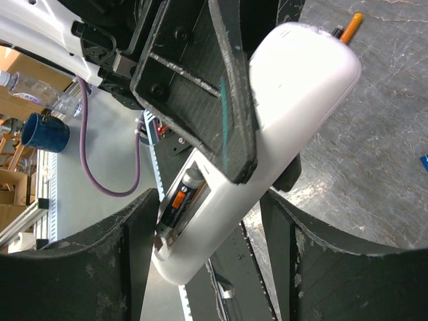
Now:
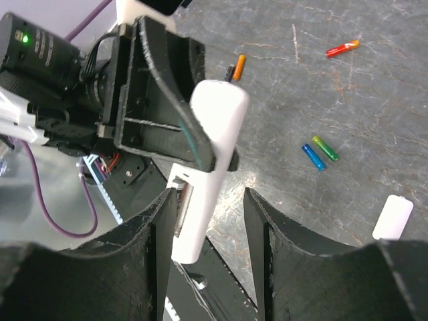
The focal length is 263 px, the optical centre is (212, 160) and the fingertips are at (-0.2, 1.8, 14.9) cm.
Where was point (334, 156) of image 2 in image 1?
out of view
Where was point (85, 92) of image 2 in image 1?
[133, 12]
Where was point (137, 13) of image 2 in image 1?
out of view
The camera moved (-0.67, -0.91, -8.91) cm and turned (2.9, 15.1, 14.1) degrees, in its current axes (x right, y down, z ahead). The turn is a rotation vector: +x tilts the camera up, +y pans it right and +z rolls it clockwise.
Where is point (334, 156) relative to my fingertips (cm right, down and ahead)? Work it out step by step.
Same point in image 1: out of view, so can't triangulate
Depth ≈ 35.3 cm
Right of the camera = (x - centre x) × depth / focal length = (334 - 212) × 35.3 / 263 = 16.4 cm
Down from the camera = (y - centre y) × depth / focal length = (156 - 160) × 35.3 / 263 = -0.5 cm
Offset = (right, down, depth) - fingertips = (16.4, -0.5, 35.3) - (-0.2, 1.8, 14.9) = (16.6, -2.3, 20.4) cm
Between the fingers? no
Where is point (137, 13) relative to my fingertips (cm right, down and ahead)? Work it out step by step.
Same point in image 1: out of view, so can't triangulate
Depth ≈ 20.4 cm
Right of the camera ≈ -5.9 cm
Down from the camera ≈ -11.6 cm
Offset = (right, down, depth) - fingertips = (-5.9, -11.6, 20.4) - (-0.2, 1.8, 14.9) = (-5.7, -13.4, 5.5) cm
Between the fingers? no
